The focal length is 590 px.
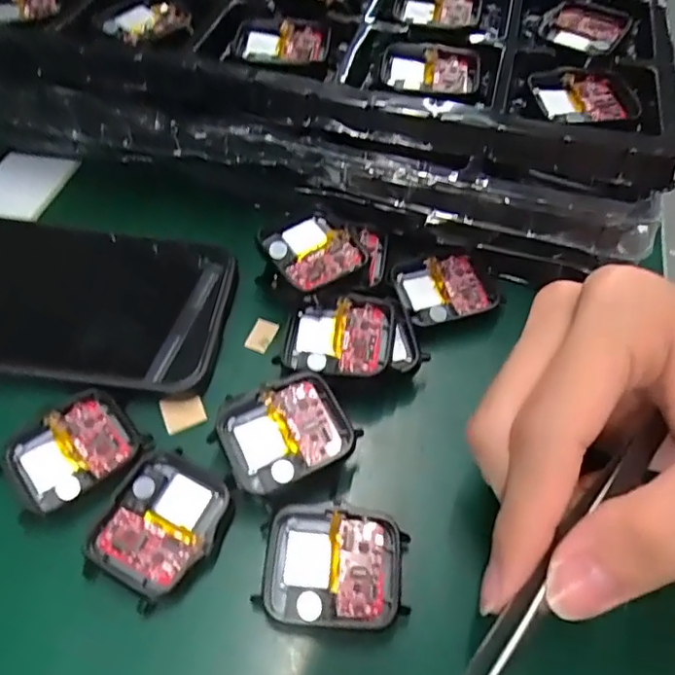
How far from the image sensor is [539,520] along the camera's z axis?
15.8 centimetres

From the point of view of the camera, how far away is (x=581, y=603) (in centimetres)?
14.9

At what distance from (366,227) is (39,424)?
153mm

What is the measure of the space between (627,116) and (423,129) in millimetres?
86

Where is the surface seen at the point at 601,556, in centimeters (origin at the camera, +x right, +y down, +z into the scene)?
(6.5, 5.4, 14.7)

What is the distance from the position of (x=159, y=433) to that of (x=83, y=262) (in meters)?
0.089

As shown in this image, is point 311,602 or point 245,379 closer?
point 311,602

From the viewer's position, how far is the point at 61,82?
0.264 metres

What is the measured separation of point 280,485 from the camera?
19.8 centimetres

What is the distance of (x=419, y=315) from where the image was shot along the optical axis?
0.252 meters

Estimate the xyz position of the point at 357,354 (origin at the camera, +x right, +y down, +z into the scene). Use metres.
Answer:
(0.008, 0.007, 0.229)

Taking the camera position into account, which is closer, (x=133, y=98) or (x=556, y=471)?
(x=556, y=471)

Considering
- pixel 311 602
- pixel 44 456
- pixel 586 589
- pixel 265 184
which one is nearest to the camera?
pixel 586 589

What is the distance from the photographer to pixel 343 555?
0.195 meters

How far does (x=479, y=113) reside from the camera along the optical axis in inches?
9.10

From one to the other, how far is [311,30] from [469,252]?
126 millimetres

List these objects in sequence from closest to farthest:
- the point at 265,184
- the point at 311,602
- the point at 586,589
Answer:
the point at 586,589, the point at 311,602, the point at 265,184

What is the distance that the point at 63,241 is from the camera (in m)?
0.266

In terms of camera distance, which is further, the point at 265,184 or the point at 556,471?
the point at 265,184

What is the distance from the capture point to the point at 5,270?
25.2cm

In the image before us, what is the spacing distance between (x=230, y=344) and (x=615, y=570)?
0.543 ft

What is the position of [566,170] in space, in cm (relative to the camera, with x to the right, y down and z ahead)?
(8.9, -6.5, 23.2)

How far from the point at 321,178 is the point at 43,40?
13.6 cm
